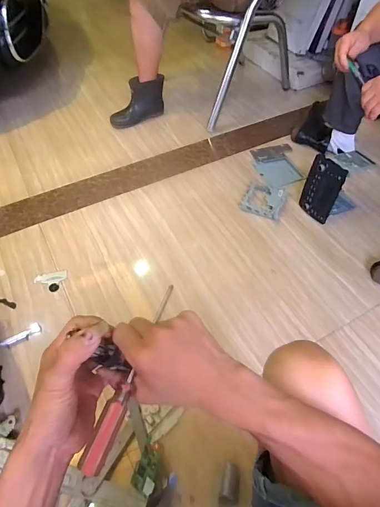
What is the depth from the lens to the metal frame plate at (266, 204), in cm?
123.5
